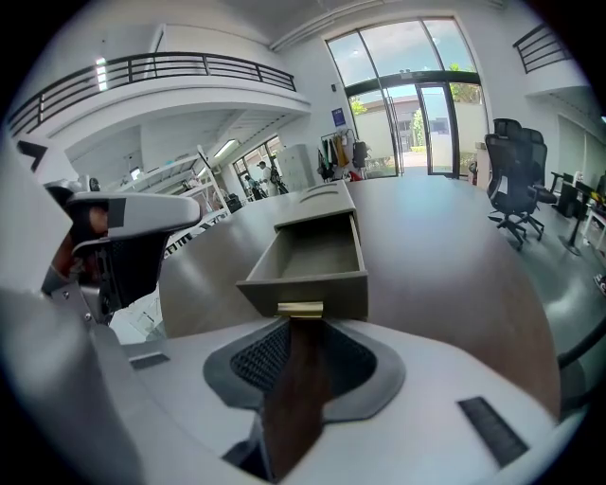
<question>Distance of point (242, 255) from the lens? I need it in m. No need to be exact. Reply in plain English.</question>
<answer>Point (242, 255) sits about 0.3 m away.</answer>
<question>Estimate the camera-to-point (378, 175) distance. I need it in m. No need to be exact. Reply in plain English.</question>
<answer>Depth: 3.8 m.</answer>
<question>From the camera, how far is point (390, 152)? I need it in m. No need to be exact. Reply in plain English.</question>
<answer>Depth: 3.2 m.</answer>
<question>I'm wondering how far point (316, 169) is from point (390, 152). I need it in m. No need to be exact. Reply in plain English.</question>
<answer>2.3 m</answer>
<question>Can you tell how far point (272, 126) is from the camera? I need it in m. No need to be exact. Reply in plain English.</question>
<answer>I'd say 4.0 m.</answer>
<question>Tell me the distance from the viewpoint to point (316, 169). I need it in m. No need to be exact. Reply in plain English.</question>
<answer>Its depth is about 4.3 m.</answer>
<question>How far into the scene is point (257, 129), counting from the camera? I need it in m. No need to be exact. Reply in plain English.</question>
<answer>Depth: 3.9 m.</answer>
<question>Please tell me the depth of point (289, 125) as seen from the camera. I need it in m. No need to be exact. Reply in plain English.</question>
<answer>3.8 m from the camera.</answer>
